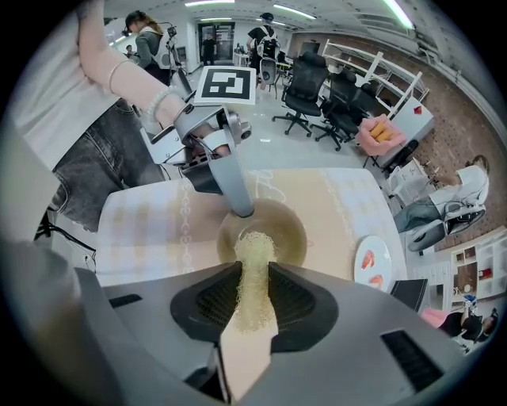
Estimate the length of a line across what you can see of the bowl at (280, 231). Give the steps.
True size ≈ 12.1 cm
Edges: (219, 229), (306, 233)
Apparent size = √((306 − 219)² + (233 − 229)²) = 87 px
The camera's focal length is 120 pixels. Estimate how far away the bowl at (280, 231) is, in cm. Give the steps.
Depth = focal length × true size ÷ apparent size = 120 × 12.1 ÷ 87 = 16.7 cm
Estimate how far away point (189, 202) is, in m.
0.207
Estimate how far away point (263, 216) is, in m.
0.184
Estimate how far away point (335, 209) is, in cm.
24.4
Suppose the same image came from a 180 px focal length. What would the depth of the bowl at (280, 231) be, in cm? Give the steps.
Depth = focal length × true size ÷ apparent size = 180 × 12.1 ÷ 87 = 25.0 cm
